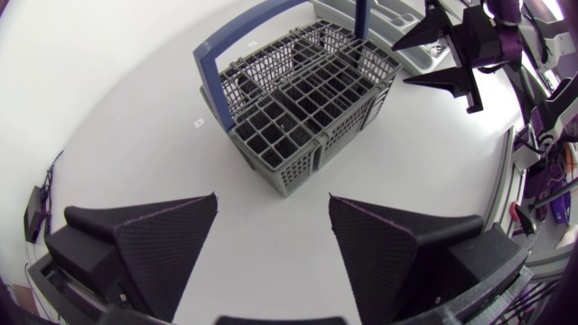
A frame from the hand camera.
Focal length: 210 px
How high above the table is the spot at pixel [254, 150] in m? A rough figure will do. 0.12 m
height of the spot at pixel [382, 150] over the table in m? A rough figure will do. 0.00 m
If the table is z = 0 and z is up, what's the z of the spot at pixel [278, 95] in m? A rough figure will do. 0.12 m
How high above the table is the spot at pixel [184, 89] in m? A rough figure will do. 0.00 m
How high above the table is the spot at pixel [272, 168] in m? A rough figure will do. 0.12 m
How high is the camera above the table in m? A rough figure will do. 0.28 m
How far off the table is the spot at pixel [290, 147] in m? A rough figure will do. 0.12 m
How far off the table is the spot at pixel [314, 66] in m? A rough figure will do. 0.12 m
